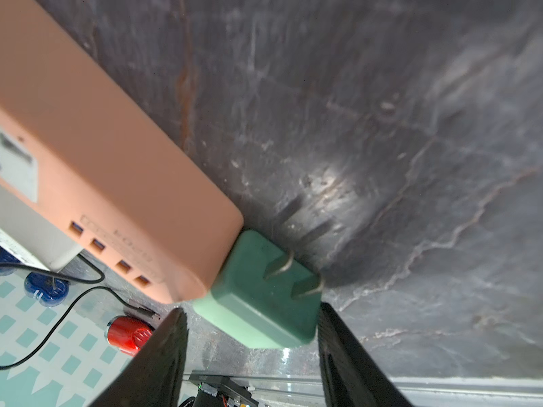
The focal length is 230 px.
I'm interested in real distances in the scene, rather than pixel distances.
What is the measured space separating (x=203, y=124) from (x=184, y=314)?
0.068m

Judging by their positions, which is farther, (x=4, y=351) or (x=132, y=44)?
(x=4, y=351)

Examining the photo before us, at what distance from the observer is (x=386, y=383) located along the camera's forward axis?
64 mm

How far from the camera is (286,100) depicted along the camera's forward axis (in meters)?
0.061

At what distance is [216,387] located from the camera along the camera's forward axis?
0.369 m

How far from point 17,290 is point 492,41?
875 millimetres

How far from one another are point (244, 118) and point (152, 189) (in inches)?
1.48

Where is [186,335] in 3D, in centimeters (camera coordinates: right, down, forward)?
(-3.5, 5.1, 9.2)

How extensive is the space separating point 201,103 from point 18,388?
79.4 cm

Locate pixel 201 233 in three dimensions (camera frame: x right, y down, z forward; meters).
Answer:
(-0.025, 0.010, 0.080)

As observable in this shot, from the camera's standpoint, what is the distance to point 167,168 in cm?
7.7

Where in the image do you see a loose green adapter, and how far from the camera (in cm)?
(261, 293), 8.4 cm

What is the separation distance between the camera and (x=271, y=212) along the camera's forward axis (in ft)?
0.293

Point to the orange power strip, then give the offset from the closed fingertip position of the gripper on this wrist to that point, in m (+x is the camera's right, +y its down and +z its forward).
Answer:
[70, 158], offset (-0.050, -0.060, -0.035)

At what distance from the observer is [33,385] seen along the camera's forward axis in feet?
1.578

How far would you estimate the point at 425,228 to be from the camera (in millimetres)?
73

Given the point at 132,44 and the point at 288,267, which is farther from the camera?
the point at 288,267

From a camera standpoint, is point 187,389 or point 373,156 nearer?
point 373,156

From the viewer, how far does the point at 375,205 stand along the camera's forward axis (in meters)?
0.074
